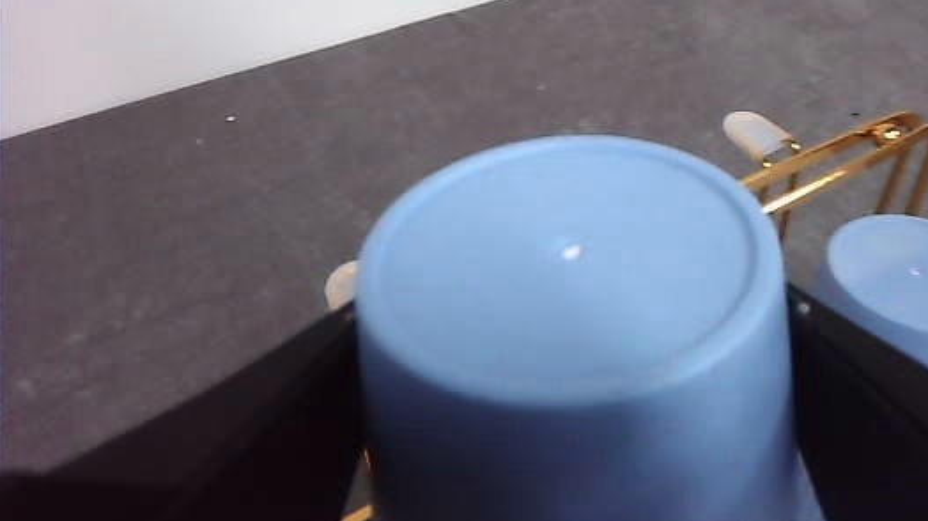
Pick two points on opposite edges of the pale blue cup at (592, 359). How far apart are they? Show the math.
True size: about 5.4 cm
Opposite edges: (362, 371), (787, 350)
Size in the image = sqrt((787 - 362)^2 + (371 - 350)^2) = 426 px
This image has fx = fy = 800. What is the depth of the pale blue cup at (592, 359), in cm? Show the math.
Depth = focal length * true size / size in the image = 800 * 5.4 / 426 = 10.1 cm
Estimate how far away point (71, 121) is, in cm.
55.6
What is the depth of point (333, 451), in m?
0.110
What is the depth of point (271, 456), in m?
0.093
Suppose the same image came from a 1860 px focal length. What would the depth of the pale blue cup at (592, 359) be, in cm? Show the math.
Depth = focal length * true size / size in the image = 1860 * 5.4 / 426 = 23.6 cm
